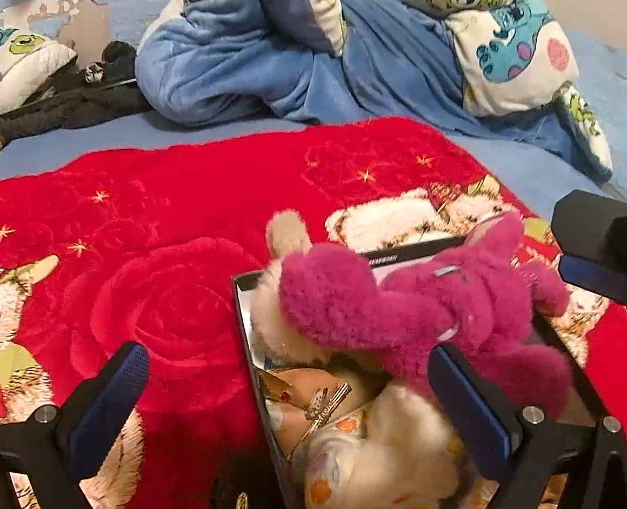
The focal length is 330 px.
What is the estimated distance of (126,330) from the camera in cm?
21.2

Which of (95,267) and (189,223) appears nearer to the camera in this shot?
(95,267)

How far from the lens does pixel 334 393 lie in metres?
0.162

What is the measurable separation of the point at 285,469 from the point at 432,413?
72mm

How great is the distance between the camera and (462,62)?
0.613m

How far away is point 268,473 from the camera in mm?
135

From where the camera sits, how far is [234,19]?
46.6 centimetres

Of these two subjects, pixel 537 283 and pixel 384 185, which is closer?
pixel 537 283

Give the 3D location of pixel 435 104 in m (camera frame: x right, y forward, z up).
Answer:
(0.276, 0.647, 0.329)

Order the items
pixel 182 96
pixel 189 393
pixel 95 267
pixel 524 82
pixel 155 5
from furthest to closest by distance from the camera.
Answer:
pixel 155 5 > pixel 524 82 > pixel 182 96 > pixel 95 267 > pixel 189 393

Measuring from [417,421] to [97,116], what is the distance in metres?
0.748

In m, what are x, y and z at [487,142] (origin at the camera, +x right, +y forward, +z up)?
(0.385, 0.622, 0.239)

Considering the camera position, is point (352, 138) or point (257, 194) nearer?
point (257, 194)

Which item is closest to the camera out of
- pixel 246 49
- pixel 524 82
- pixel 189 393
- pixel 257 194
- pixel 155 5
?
pixel 189 393

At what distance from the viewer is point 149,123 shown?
0.558 metres

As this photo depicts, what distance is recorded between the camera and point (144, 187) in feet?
1.148

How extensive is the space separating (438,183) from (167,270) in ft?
1.151

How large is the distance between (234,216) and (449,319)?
0.240m

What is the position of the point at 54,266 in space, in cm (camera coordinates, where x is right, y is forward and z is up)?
(-24.3, 24.3, -1.3)

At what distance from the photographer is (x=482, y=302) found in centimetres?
15.6

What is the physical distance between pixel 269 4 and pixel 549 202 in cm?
59.4

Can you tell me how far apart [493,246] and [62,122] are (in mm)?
783

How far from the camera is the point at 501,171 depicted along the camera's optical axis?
509 millimetres
